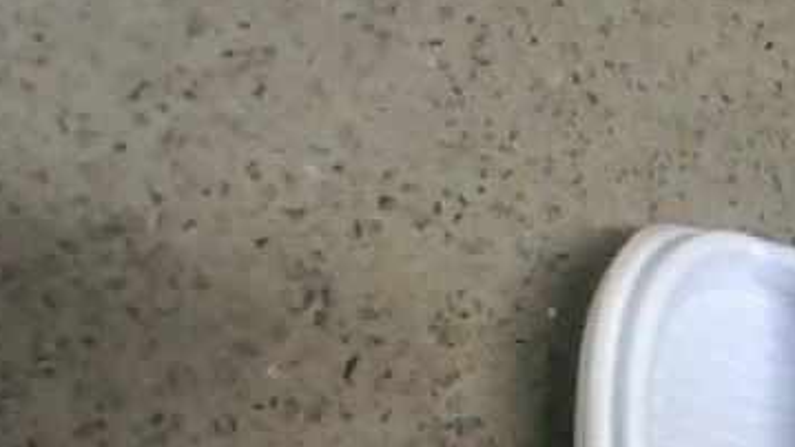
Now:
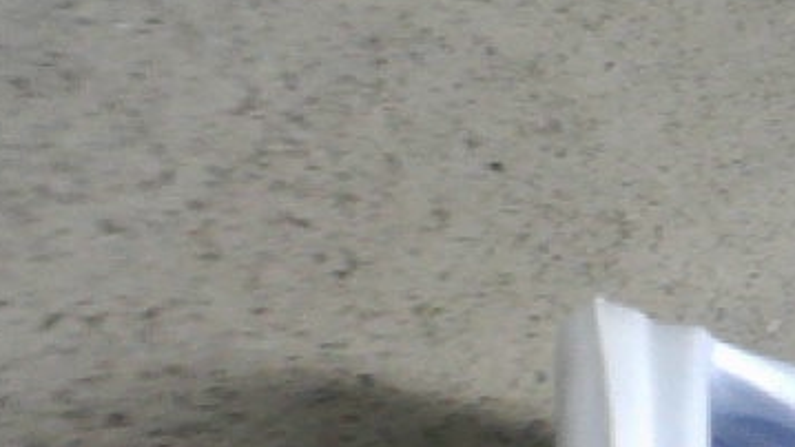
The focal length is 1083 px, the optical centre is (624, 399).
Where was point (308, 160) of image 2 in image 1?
out of view
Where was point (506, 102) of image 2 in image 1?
out of view
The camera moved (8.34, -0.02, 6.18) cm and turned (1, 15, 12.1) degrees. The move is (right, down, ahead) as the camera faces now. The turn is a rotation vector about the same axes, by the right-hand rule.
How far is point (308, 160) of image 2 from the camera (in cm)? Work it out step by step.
In image 1: out of view, so can't triangulate
Depth ~ 22.1 cm
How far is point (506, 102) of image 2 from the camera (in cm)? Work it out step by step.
In image 1: out of view, so can't triangulate
Depth ~ 27.1 cm
